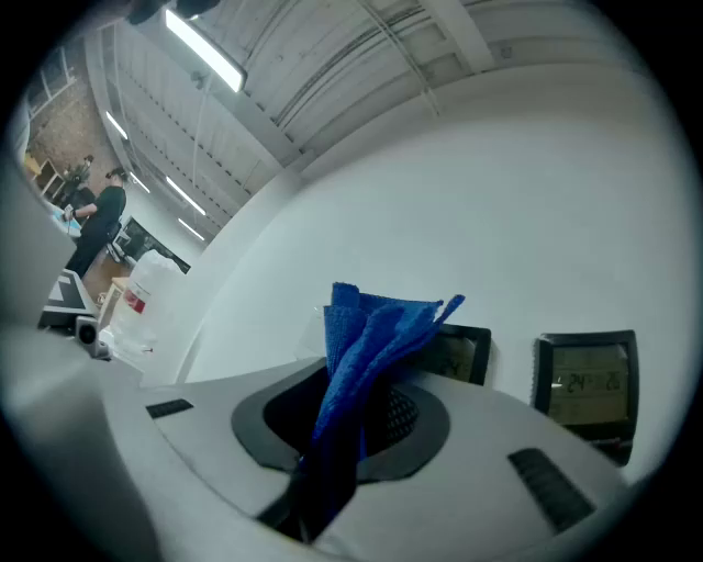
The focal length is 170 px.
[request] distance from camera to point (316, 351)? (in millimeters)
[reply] I'd say 179 millimeters.
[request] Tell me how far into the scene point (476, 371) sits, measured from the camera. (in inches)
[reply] It's roughly 3.2 inches from the lens.
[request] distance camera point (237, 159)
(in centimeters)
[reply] Roughly 199.3 centimeters from the viewpoint.
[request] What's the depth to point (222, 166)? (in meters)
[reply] I'd estimate 2.186 meters.
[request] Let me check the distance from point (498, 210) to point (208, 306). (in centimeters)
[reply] They're about 148.7 centimeters apart.
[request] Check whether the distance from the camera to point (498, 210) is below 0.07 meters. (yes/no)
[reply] No
